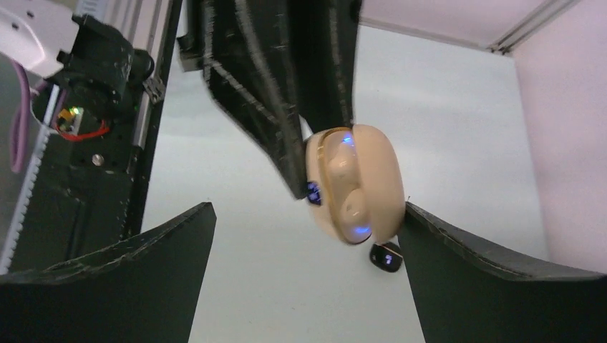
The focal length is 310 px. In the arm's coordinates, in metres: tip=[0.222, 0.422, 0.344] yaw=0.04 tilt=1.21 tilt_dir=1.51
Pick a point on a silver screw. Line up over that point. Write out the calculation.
Silver screw: pixel (97, 158)
Spot straight below the gripper: (305, 208)
Gap right in the image ≈ -0.217 m
Gap up in the image ≈ 0.120 m
Image right, in the arm's axes = (cos(yaw), sin(yaw)) = (cos(0.04), sin(0.04)) = (0.999, 0.040)
Image up, in the arm's axes = (-sin(yaw), cos(yaw)) = (-0.040, 0.999)
Move = gap right · image right + gap up · image up = -0.217 · (0.999, 0.040) + 0.120 · (-0.040, 0.999) = (-0.222, 0.111) m
New position = tip + move = (0.222, 0.422) + (-0.222, 0.111) = (0.000, 0.533) m
Length of the move = √((-0.222)² + 0.111²) = 0.248 m
Lined up before the move (within 0.02 m)? 0.248 ≥ 0.02, so no
